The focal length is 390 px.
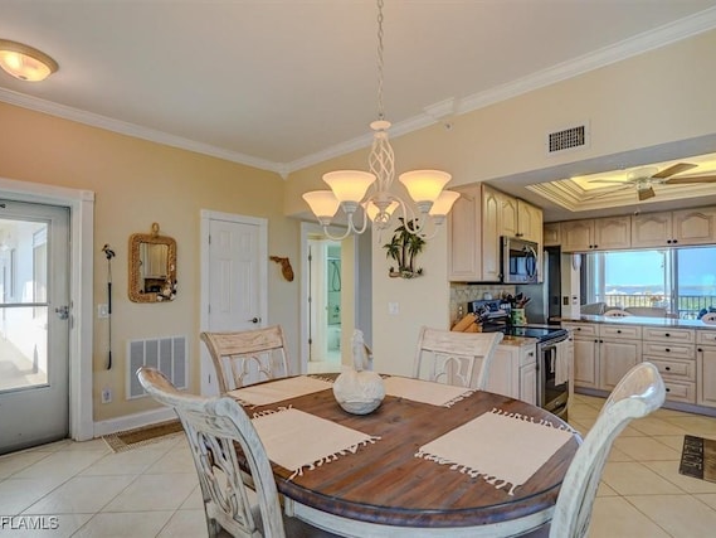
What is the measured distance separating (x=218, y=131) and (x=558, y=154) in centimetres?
296

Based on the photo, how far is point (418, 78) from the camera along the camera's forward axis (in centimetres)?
275

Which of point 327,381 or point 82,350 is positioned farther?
point 82,350

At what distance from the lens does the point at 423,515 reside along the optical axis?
916mm

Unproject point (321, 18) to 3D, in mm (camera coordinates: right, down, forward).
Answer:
(-196, -1367, 2155)

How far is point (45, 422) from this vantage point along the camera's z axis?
335cm

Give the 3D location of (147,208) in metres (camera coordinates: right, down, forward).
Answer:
(-1.98, -0.57, 3.79)

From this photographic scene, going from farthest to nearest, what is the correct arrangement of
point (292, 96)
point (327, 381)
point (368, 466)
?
1. point (292, 96)
2. point (327, 381)
3. point (368, 466)

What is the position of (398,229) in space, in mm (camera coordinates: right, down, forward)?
(375, -358, 3603)

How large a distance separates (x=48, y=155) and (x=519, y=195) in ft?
13.2

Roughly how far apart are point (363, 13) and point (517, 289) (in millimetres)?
3578

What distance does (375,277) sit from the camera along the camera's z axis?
3.84m

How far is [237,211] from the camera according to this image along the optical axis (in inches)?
174

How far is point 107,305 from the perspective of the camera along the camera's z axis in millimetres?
3519

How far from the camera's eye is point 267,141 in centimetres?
400

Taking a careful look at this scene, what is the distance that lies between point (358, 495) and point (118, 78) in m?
3.13

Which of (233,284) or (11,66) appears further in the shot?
(233,284)

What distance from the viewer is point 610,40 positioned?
7.53 ft

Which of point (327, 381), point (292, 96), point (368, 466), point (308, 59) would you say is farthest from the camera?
point (292, 96)

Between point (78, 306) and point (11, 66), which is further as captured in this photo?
point (78, 306)

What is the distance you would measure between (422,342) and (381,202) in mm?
947

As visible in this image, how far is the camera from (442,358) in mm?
2354

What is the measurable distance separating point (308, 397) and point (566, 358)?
295 cm
